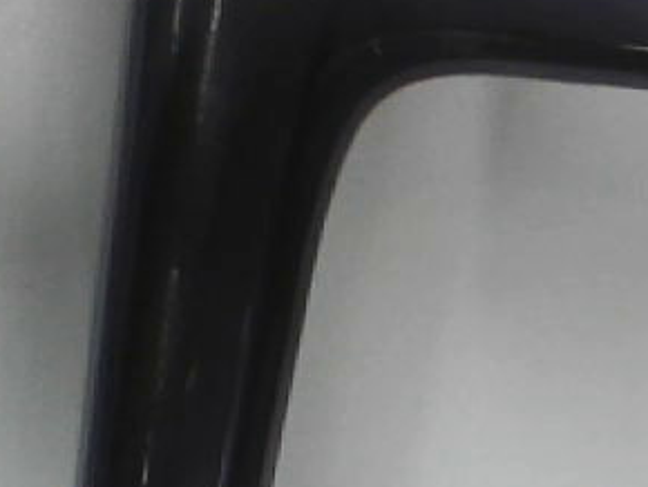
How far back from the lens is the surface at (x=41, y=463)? about 17.8 cm
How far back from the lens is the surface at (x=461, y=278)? about 18.3 cm
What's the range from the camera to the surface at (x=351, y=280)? about 17.9 cm
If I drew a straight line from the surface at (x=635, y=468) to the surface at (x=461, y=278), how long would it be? about 4.9 cm
